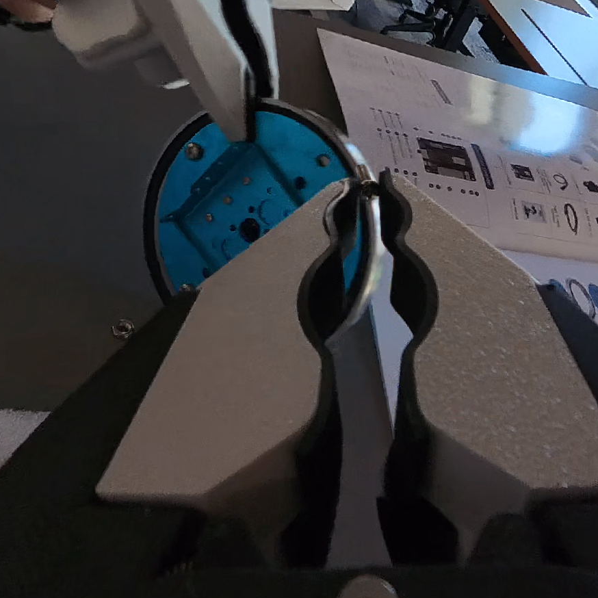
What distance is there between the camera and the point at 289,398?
7.9 cm

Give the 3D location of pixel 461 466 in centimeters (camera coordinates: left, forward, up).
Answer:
(-2.1, 6.9, -2.0)

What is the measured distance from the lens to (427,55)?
42.9cm

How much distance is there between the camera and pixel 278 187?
0.182 meters

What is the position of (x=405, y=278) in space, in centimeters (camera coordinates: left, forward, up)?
(-2.0, 10.2, 0.4)

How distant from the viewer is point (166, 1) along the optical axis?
166mm

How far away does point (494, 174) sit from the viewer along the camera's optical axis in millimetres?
323

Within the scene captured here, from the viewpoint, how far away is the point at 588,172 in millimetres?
358

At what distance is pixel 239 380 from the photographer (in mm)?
82

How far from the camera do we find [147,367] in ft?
0.283

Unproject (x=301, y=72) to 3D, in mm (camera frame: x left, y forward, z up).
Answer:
(-3, 354, 152)

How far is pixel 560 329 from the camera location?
0.083 m
